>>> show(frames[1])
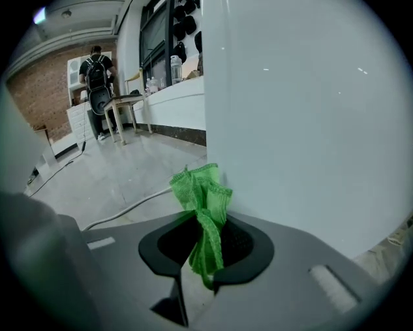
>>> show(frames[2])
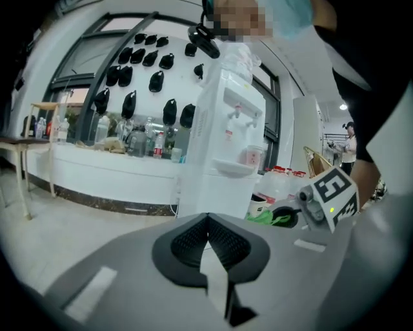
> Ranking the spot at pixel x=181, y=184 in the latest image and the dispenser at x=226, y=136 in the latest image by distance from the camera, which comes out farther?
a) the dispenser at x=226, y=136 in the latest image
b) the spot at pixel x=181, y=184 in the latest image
b
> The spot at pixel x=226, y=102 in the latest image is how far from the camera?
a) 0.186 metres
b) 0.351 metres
b
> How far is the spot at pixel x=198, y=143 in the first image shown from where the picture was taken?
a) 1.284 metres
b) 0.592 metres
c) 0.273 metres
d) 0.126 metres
b
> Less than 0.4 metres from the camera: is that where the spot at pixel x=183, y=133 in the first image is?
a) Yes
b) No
b
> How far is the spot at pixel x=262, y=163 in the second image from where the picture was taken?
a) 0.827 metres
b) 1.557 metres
b
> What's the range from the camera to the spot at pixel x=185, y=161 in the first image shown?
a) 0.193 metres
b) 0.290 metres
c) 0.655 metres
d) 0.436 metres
d
